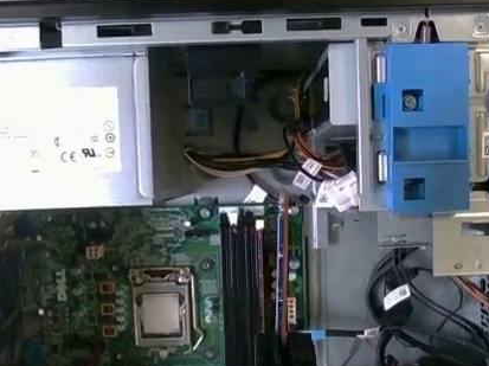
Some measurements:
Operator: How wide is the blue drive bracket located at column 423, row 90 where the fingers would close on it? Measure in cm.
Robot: 4
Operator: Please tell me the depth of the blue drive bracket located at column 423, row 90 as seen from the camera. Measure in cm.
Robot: 23
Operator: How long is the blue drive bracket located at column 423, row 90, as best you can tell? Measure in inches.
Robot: 3
